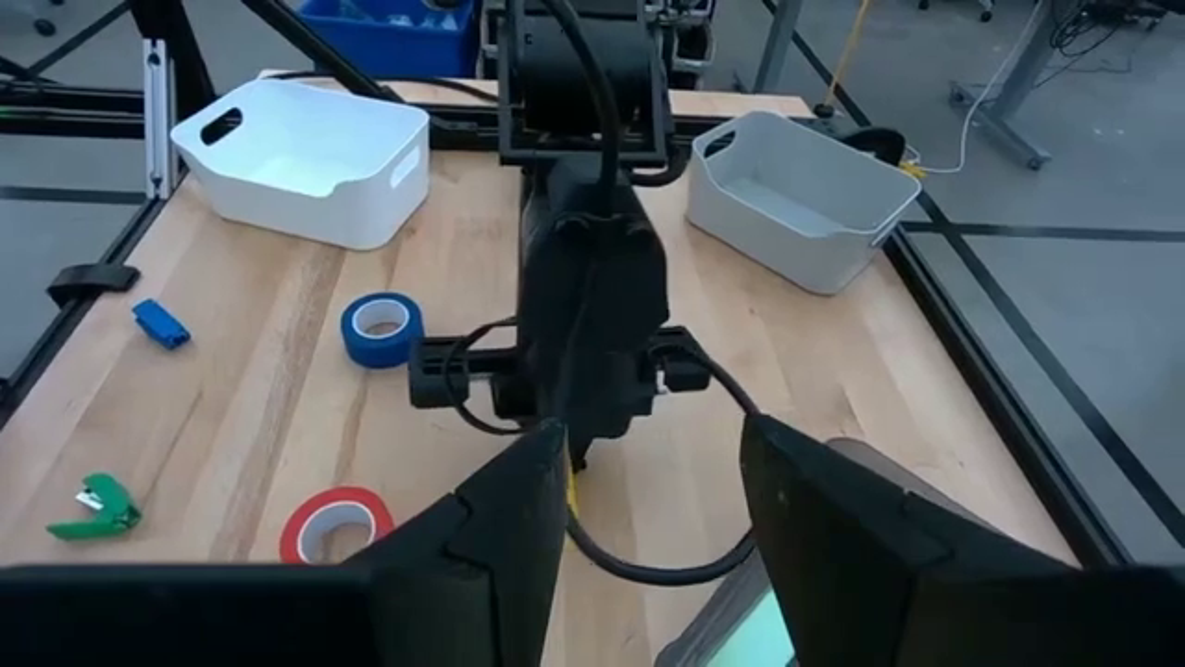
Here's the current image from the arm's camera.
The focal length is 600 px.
Which is the narrower of the two in the real world, the blue roll located at (380,317) or the grey bin located at (800,201)?
Answer:
The blue roll
In the frame, which way do you look from the grey bin located at (800,201) to find the blue roll located at (380,317): down or up?
Answer:
Down
Against the blue roll located at (380,317), is the grey bin located at (800,201) positioned right or left in this shot?
Answer:
Right
